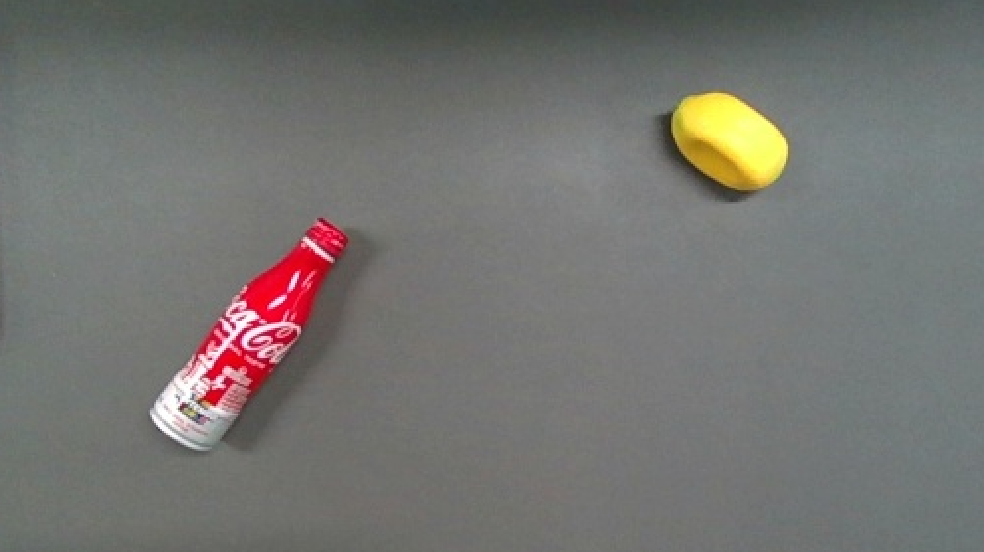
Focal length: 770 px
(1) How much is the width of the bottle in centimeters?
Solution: 5.4
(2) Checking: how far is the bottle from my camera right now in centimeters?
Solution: 54.8
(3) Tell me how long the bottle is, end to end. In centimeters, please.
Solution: 20.2
